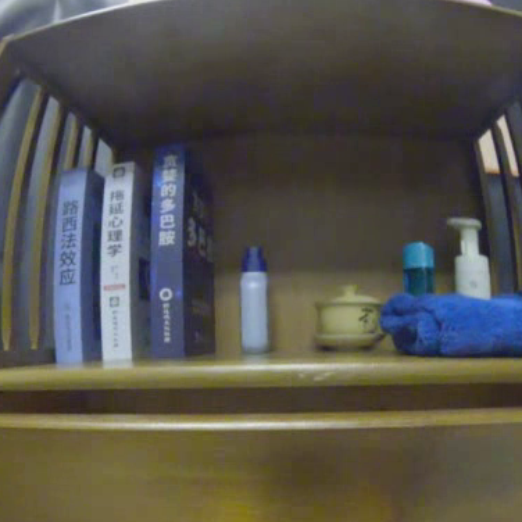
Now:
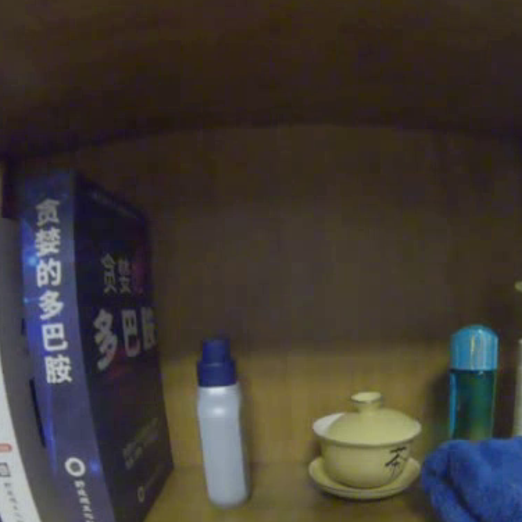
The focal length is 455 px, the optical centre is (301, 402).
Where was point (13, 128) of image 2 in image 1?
[138, 124]
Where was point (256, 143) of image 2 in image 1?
[283, 145]
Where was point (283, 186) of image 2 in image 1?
[300, 172]
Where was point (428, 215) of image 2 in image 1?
[393, 191]
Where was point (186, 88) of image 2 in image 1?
[244, 107]
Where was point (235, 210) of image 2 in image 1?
[269, 185]
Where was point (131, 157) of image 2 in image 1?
[203, 150]
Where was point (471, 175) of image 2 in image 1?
[423, 166]
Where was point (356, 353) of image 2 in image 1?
[344, 274]
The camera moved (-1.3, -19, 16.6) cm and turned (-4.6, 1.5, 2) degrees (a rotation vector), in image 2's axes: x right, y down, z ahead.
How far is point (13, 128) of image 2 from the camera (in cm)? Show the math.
In image 1: (138, 124)
Lens distortion: too large to triangulate
Estimated depth ≈ 25.1 cm
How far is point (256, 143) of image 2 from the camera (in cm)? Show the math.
In image 1: (283, 145)
Lens distortion: too large to triangulate
Estimated depth ≈ 33.8 cm
